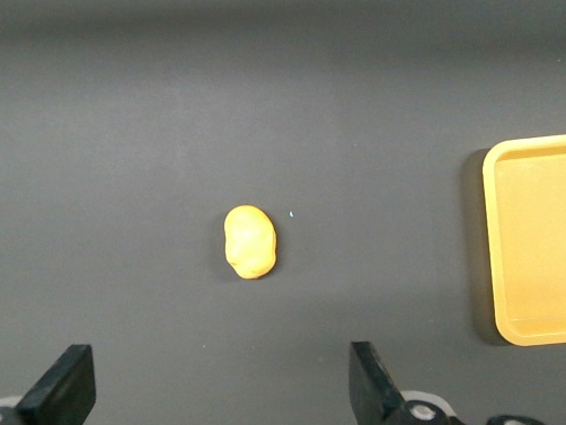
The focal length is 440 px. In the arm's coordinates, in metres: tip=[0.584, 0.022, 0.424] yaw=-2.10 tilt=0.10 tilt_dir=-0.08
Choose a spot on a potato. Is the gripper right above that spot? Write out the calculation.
Potato: at (249, 241)
Where the gripper would land: (257, 257)
Error right in the image ≈ -0.009 m
Error up in the image ≈ 0.020 m
Image right, in the arm's axes = (cos(yaw), sin(yaw)) = (cos(-2.10), sin(-2.10)) = (-0.505, -0.863)
Image up, in the arm's axes = (-sin(yaw), cos(yaw)) = (0.863, -0.505)
Move = error right × image right + error up × image up = -0.009 × (-0.505, -0.863) + 0.020 × (0.863, -0.505) = (0.022, -0.002) m
Goal = tip + move = (0.584, 0.022) + (0.022, -0.002) = (0.606, 0.020) m
Length of the move = √(0.022² + (-0.002)²) = 0.022 m
Lined up (within 0.02 m)? 0.022 ≥ 0.02, so no
